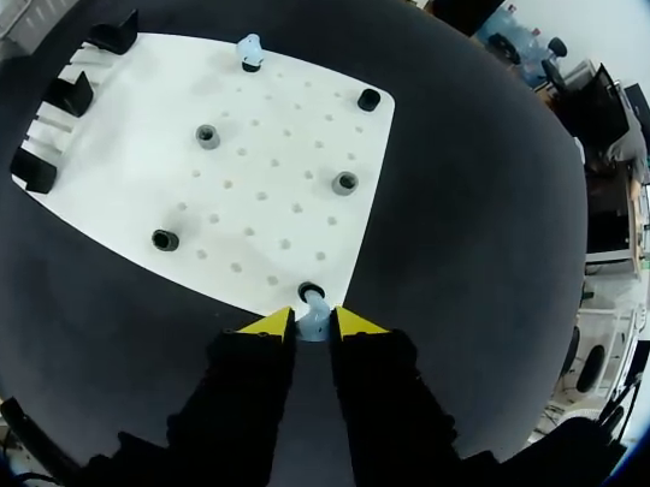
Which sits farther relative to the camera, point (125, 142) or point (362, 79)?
point (362, 79)

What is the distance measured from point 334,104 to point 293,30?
3.25 inches

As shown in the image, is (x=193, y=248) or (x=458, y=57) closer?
(x=193, y=248)

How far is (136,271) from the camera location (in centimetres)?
11.8

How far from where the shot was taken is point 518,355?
17.7cm

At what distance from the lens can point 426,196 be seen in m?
0.16

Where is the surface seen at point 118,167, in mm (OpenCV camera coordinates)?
(-126, -42, 112)

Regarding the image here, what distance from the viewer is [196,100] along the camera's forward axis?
125 millimetres

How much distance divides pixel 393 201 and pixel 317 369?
112 millimetres

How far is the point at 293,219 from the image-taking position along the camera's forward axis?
135 mm

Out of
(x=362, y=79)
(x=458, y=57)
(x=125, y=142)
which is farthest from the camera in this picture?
(x=458, y=57)

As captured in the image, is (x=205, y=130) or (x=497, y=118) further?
(x=497, y=118)

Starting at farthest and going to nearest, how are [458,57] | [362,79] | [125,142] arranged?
1. [458,57]
2. [362,79]
3. [125,142]

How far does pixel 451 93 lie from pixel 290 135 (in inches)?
5.92

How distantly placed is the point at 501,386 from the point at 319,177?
0.25 meters

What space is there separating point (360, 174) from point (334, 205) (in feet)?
0.08

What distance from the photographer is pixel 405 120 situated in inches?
6.23

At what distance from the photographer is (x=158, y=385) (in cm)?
11.7

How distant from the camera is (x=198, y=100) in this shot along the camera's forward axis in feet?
0.41

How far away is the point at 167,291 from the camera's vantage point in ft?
0.40

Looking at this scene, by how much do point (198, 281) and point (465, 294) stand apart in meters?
0.17

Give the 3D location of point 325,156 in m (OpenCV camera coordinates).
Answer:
(0.000, -0.049, 0.140)

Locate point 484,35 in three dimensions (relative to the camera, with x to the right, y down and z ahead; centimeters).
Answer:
(122.1, -151.6, 113.1)
